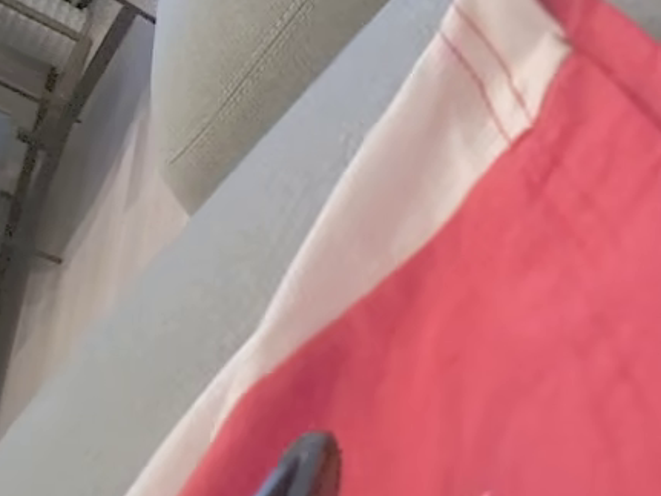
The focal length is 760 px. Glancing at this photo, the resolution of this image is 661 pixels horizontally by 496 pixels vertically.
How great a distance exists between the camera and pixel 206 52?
0.506 metres

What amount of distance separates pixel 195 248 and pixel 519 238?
19.8cm

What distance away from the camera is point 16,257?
2867 millimetres

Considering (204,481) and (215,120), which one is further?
(215,120)

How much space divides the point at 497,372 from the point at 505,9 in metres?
0.060

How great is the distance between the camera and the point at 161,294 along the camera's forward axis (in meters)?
0.302

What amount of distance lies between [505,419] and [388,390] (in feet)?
0.093

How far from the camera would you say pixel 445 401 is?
0.113m

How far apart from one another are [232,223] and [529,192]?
16.5 cm

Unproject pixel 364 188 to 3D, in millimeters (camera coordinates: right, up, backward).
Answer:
(6, 10, -136)

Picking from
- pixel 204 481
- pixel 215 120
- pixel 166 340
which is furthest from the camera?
pixel 215 120

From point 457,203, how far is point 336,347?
3.2 cm

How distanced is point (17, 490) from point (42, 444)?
0.030m

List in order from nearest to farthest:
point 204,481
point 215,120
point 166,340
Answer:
point 204,481
point 166,340
point 215,120

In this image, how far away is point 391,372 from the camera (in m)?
0.126

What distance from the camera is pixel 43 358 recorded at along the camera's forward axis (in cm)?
208.2

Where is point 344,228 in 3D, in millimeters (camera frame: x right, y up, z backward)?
(3, 3, -136)

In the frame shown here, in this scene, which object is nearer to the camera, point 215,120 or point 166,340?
point 166,340

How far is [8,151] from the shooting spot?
2783 mm

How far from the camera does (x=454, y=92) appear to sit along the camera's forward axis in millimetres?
132

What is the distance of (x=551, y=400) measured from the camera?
9.6cm

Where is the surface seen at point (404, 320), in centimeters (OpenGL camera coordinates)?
(1.2, -1.2, -12.7)
